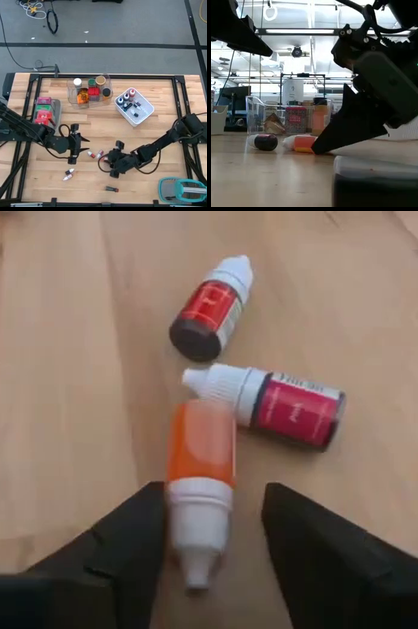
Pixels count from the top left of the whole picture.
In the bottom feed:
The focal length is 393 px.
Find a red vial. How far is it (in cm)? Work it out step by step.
Location: (211, 310)
Endpoints: (194, 291), (237, 321)
Size in the image = √((237 - 194)² + (321 - 291)²) = 52 px
Physical size ≈ 1.7 cm
Distance = focal length · physical size / size in the image = 393 · 1.7 / 52 = 12.8 cm
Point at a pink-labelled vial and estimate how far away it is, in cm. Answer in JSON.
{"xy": [287, 403], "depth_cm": 10.6}
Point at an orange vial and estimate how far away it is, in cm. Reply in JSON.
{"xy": [199, 457], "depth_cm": 9.6}
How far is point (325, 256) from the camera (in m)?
0.158
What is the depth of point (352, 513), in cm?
10.5
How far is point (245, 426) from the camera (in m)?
0.116
